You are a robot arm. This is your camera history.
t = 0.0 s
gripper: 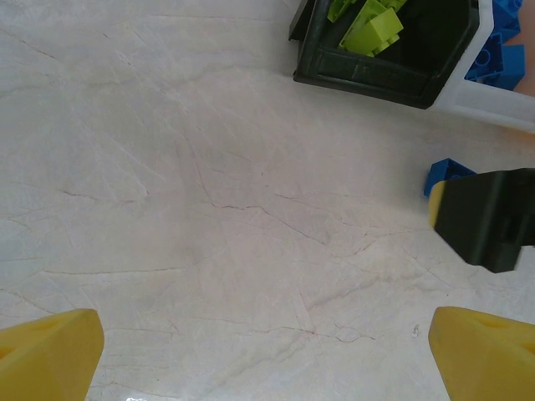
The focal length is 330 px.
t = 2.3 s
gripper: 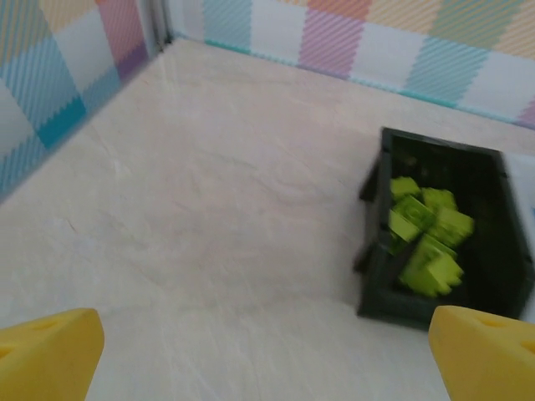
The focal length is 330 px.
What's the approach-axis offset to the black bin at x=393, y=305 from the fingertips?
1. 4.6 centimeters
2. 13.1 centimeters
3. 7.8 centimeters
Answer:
2.
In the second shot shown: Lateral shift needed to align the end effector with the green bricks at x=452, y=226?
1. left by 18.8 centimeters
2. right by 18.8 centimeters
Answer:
2.
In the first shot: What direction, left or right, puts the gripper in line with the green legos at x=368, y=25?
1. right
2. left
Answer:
1.
